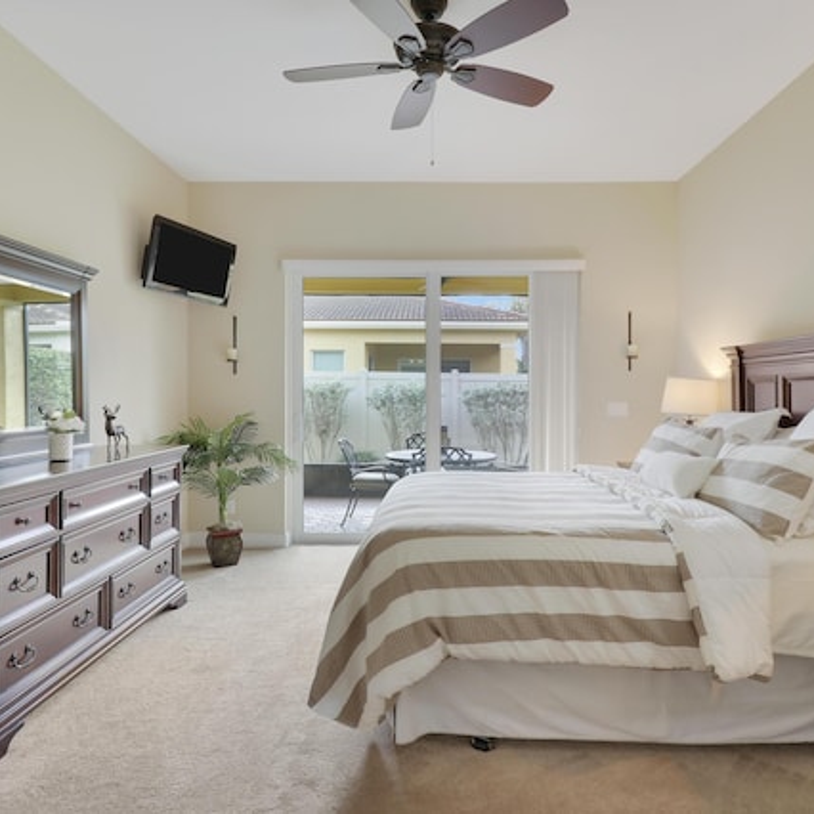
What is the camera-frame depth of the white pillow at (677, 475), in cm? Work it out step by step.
Edges: (638, 471), (706, 479)
Physical size across the line of sight ≈ 31.8 cm
Apparent size = √((706 − 638)² + (479 − 471)²) = 68 px
Focal length ≈ 560 px
Depth = focal length × physical size / apparent size = 560 × 31.8 / 68 = 261.9 cm
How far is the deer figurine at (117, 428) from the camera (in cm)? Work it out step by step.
Edges: (110, 406), (122, 456)
Physical size across the line of sight ≈ 29.4 cm
Apparent size = √((122 − 110)² + (456 − 406)²) = 51 px
Depth = focal length × physical size / apparent size = 560 × 29.4 / 51 = 322.8 cm
